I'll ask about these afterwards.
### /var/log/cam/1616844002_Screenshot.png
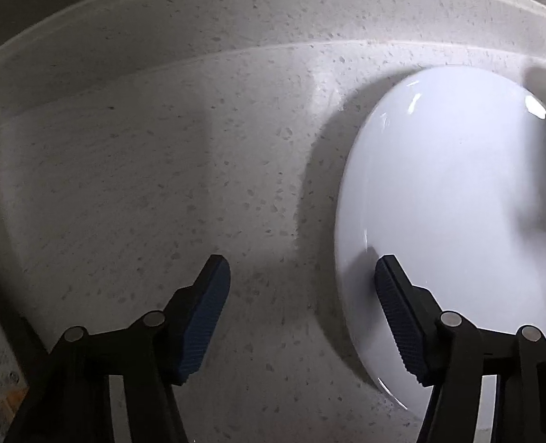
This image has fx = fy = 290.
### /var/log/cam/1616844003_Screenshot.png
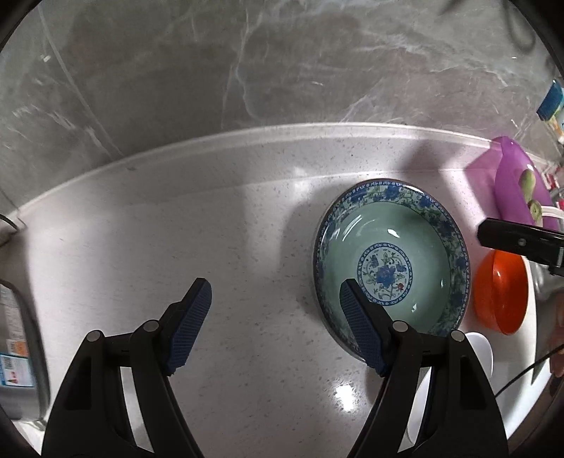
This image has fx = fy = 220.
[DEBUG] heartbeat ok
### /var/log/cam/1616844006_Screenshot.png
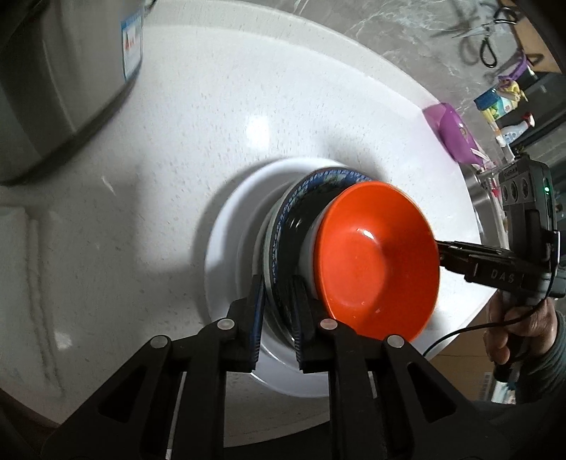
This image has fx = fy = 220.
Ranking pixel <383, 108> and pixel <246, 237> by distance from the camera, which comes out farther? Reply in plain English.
Out of pixel <383, 108> and pixel <246, 237>, the one further from the camera is pixel <383, 108>.
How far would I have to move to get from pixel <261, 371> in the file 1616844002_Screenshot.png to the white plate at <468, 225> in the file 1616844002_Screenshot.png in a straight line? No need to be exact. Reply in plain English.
As the crow flies, pixel <261, 371> in the file 1616844002_Screenshot.png to the white plate at <468, 225> in the file 1616844002_Screenshot.png is 12 centimeters.
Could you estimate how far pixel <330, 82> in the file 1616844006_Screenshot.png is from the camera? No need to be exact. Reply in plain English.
The camera sees pixel <330, 82> in the file 1616844006_Screenshot.png at a depth of 29 centimeters.
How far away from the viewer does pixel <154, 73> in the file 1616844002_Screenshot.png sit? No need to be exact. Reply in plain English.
The range from the camera to pixel <154, 73> in the file 1616844002_Screenshot.png is 14 centimeters.
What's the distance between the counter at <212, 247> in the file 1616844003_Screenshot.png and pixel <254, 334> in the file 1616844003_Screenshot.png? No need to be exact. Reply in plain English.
As the crow flies, the counter at <212, 247> in the file 1616844003_Screenshot.png to pixel <254, 334> in the file 1616844003_Screenshot.png is 8 centimeters.
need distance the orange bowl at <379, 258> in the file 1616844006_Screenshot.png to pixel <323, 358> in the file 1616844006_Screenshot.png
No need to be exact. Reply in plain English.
The orange bowl at <379, 258> in the file 1616844006_Screenshot.png and pixel <323, 358> in the file 1616844006_Screenshot.png are 11 centimeters apart.
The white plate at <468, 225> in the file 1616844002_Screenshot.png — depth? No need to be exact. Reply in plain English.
The camera's distance to the white plate at <468, 225> in the file 1616844002_Screenshot.png comes out to 12 centimeters.
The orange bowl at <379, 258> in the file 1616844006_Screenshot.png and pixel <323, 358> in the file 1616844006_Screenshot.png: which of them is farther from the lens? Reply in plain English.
Between pixel <323, 358> in the file 1616844006_Screenshot.png and the orange bowl at <379, 258> in the file 1616844006_Screenshot.png, the one that lies farther from the camera is the orange bowl at <379, 258> in the file 1616844006_Screenshot.png.
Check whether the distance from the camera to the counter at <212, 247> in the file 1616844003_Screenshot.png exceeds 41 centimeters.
No
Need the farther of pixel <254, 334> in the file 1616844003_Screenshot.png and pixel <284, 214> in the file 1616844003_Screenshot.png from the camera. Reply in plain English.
Between pixel <254, 334> in the file 1616844003_Screenshot.png and pixel <284, 214> in the file 1616844003_Screenshot.png, the more distant from the lens is pixel <284, 214> in the file 1616844003_Screenshot.png.
